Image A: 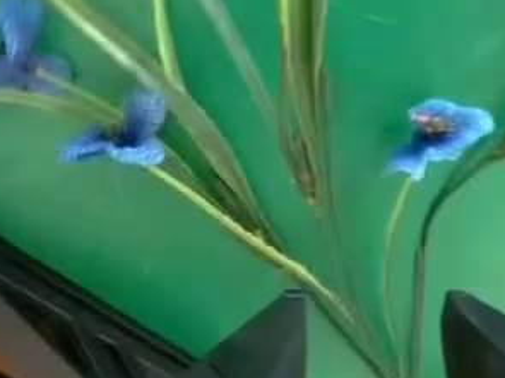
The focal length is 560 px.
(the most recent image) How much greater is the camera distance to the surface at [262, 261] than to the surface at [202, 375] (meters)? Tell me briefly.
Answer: The gap is 0.136 m.
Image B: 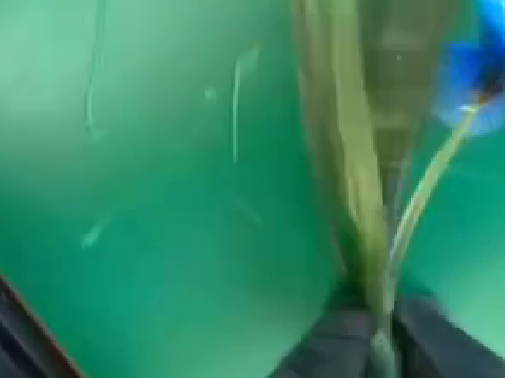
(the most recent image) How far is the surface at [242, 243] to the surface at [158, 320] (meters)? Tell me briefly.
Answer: Roughly 0.022 m in a straight line.
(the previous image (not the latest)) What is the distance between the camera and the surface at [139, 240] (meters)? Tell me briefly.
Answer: 0.201 m.
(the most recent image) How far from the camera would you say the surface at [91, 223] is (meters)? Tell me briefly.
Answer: Roughly 0.103 m from the viewpoint.
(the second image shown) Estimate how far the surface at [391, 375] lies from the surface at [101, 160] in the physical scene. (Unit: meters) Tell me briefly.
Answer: Best guess: 0.060 m.
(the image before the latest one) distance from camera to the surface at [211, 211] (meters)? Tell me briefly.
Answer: Estimated at 0.195 m.
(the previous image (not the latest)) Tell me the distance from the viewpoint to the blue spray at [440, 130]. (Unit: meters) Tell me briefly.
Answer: Maybe 0.189 m.
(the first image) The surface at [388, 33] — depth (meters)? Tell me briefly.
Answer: 0.181 m or so.
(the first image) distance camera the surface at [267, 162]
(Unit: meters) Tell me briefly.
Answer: Roughly 0.194 m.
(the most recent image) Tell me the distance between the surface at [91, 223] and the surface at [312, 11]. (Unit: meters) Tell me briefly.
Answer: Roughly 0.053 m in a straight line.
